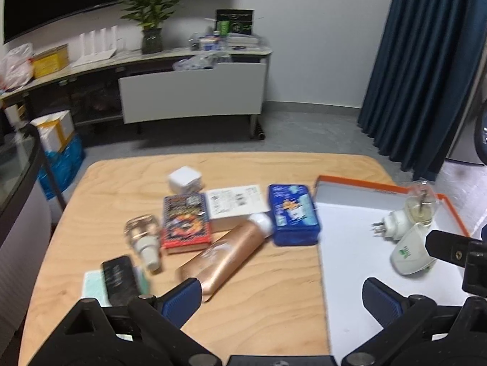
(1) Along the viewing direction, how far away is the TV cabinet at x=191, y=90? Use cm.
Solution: 94.6 cm, roughly.
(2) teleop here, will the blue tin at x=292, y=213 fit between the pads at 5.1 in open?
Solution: Yes.
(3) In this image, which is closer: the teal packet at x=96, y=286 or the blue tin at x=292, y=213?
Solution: The nearer one is the teal packet.
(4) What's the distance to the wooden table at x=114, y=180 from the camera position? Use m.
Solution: I'd estimate 0.387 m.
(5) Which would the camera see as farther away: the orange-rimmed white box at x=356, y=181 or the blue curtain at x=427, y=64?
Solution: It would be the blue curtain.
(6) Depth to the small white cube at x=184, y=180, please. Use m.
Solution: I'd say 0.364 m.
